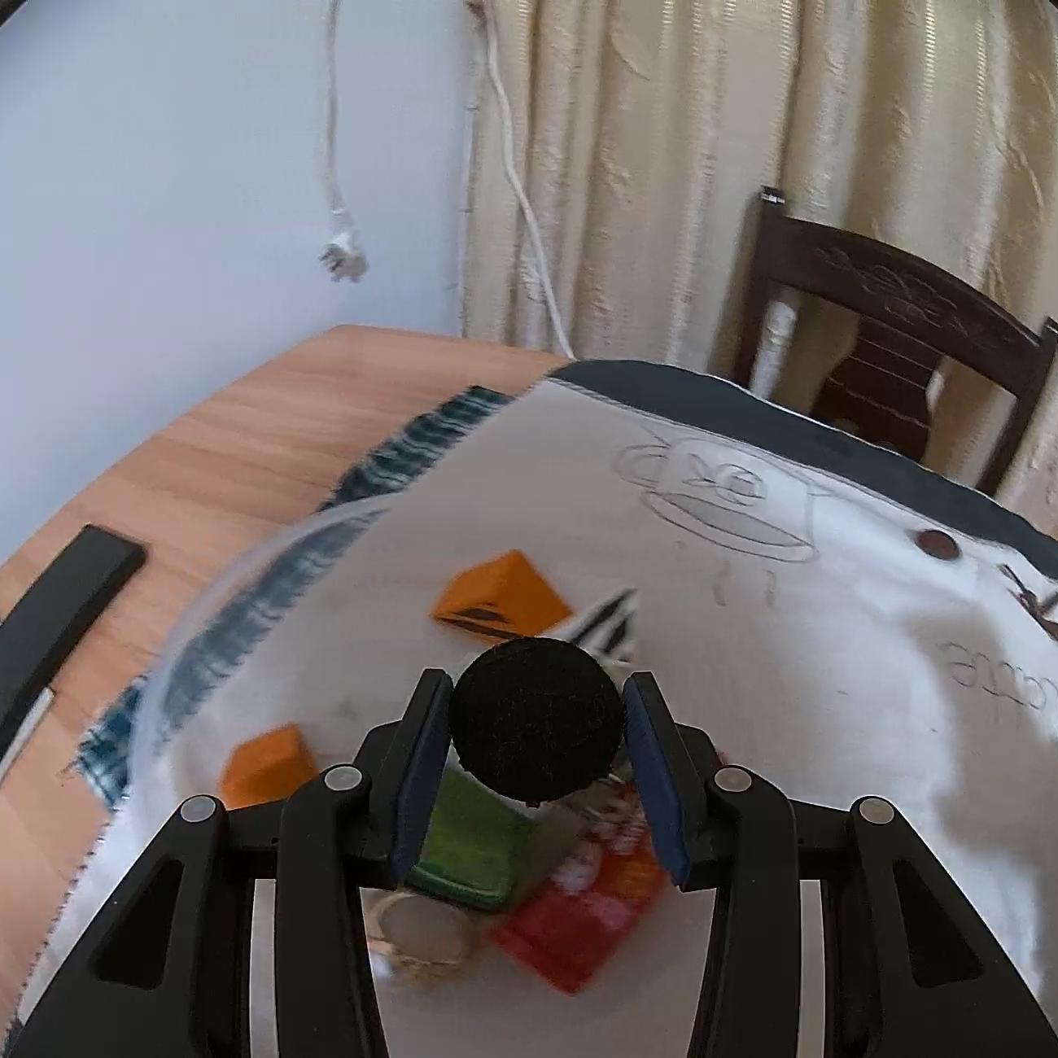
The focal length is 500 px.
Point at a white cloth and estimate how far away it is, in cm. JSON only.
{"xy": [848, 662], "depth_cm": 21.0}
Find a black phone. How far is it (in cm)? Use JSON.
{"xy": [111, 563], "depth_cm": 20.5}
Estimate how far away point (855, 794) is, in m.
0.158
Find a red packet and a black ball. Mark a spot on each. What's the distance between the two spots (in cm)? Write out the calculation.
Red packet: at (590, 905), depth ≈ 10.9 cm
Black ball: at (535, 714), depth ≈ 11.2 cm
Offset in the image plane ≈ 5.8 cm
Depth offset = 11.2 - 10.9 = 0.3 cm
Total distance = √(offset in the image plane² + depth offset²) = √(5.8² + 0.3²) = 5.8 cm
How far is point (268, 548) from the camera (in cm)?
22.9
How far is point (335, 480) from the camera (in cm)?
28.9
